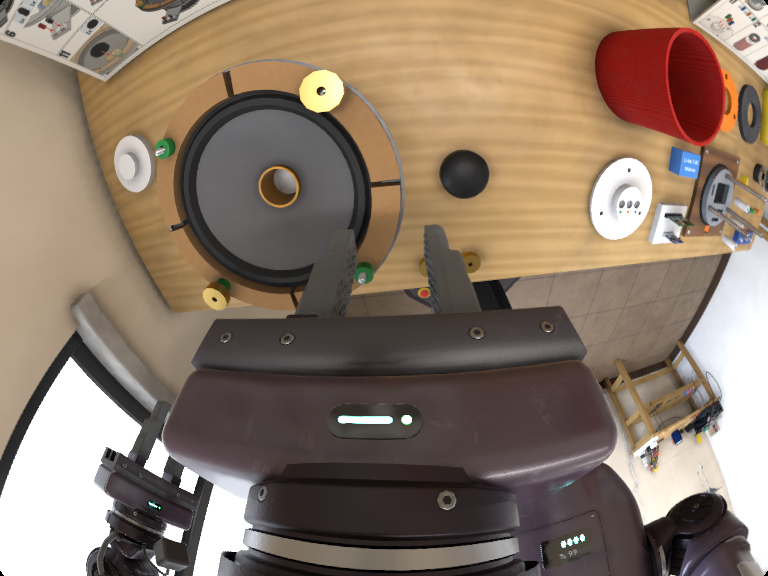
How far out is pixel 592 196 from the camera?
10.66 inches

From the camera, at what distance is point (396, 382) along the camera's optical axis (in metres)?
0.061

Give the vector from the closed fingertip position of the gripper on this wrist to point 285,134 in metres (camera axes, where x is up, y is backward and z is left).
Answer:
(0.091, -0.027, 0.078)

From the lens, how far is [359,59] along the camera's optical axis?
209 mm

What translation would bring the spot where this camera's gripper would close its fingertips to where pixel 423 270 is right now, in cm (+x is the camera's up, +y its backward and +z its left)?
(-0.5, -17.6, -4.3)

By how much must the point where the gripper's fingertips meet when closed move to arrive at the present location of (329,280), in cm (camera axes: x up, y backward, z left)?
(-2.3, 4.5, 2.6)

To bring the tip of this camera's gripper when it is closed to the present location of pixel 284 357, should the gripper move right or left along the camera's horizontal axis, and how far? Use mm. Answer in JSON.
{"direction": "left", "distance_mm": 29}

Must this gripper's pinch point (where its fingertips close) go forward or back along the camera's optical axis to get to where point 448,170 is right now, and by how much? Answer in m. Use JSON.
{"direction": "forward", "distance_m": 0.101}

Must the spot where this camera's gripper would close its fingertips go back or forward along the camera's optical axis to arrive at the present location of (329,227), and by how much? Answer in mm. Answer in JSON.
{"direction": "forward", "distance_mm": 71}

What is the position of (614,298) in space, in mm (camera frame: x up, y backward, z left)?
(-65, -1381, -1428)

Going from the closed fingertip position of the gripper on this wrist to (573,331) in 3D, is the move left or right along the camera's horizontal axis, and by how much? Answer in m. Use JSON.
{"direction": "right", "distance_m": 0.049}

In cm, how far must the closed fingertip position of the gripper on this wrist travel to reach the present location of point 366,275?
7.1

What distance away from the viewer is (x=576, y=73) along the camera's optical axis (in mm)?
193

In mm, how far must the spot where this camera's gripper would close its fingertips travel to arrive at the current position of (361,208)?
59

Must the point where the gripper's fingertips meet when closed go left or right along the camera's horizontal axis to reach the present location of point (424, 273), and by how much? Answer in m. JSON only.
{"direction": "right", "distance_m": 0.045}

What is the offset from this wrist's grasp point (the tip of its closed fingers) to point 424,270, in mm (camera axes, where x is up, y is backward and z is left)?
(-5, -176, -45)

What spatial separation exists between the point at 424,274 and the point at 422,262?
0.055ft

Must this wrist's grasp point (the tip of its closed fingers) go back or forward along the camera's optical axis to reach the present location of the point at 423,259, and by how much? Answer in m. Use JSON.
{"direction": "forward", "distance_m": 0.172}
